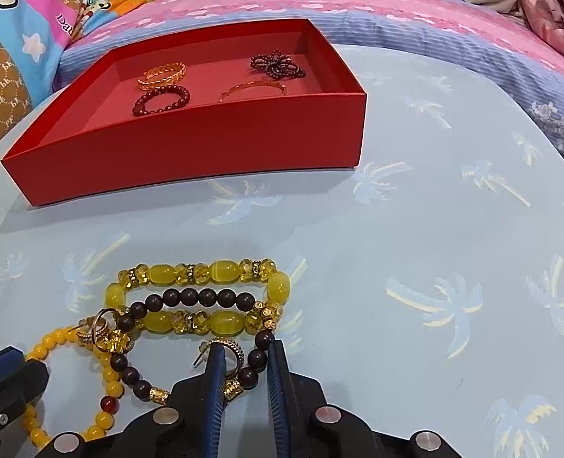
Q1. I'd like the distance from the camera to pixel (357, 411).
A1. Looks like 4.2 in.

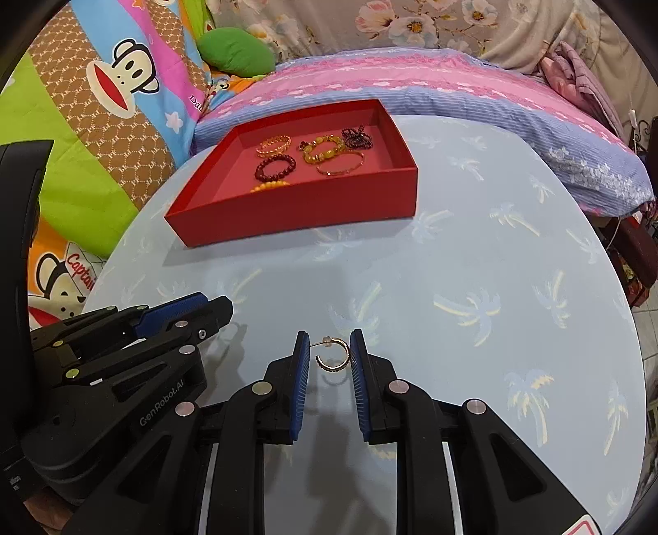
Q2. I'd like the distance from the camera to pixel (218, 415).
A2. Looks like 2.7 in.

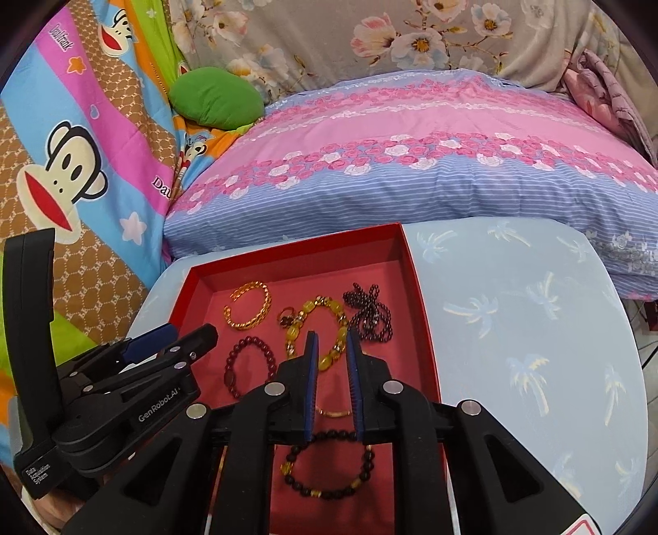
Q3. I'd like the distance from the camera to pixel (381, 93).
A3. Looks like 24.2 in.

